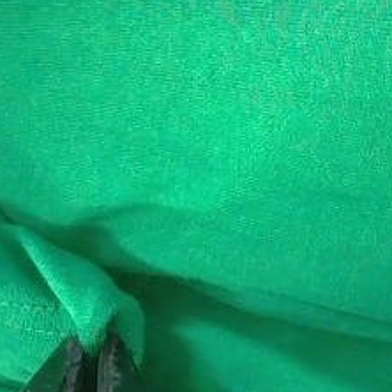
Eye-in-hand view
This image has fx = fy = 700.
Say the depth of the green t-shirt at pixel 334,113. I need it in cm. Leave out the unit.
12.7

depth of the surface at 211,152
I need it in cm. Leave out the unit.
14.2

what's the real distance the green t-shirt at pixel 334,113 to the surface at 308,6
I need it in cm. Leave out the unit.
1.9

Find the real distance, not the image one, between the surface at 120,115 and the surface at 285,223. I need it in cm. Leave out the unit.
4.2

